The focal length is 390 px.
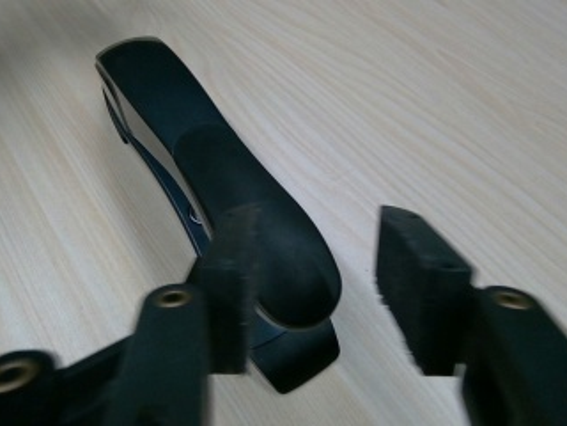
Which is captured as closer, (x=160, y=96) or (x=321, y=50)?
(x=160, y=96)

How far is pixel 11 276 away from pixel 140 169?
9.7 centimetres

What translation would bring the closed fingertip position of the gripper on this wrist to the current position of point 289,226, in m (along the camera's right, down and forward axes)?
(-0.007, -0.002, 0.013)

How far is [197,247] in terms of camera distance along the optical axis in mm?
218

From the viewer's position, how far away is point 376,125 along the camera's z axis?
11.20 inches

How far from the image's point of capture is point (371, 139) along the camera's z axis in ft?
0.913

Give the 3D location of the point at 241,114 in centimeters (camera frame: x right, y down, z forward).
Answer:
(-3.1, -7.3, 28.5)

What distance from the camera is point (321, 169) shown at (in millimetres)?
264

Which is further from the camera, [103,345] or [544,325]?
[103,345]

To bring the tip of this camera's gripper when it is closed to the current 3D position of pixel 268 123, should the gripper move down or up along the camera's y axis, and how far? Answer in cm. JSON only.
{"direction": "up", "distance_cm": 7.2}

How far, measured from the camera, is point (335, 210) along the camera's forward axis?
9.79 inches

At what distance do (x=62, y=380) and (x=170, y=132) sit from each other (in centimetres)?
13.1

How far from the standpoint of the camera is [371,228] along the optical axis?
0.243 metres

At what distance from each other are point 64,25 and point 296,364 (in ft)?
1.094

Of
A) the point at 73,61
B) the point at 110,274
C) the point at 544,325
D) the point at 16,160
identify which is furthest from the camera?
the point at 73,61

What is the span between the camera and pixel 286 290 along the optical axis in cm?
12.6

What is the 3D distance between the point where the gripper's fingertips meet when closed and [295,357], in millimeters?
105

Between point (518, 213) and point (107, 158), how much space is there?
10.94 inches

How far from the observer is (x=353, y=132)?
28.1cm

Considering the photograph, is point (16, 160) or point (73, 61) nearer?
point (16, 160)

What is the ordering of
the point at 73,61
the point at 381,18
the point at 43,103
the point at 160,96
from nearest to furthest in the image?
the point at 160,96 < the point at 43,103 < the point at 73,61 < the point at 381,18

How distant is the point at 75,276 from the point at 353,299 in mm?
161

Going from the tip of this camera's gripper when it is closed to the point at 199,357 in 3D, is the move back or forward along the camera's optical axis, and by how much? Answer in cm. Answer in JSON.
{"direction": "back", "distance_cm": 5.6}

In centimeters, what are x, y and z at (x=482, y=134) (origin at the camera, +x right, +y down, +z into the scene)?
(14.8, -5.9, 28.4)

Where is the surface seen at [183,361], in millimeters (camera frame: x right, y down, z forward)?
(-14, 21, 56)

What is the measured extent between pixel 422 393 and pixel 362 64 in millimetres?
245

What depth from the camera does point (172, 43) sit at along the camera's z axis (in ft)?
1.049
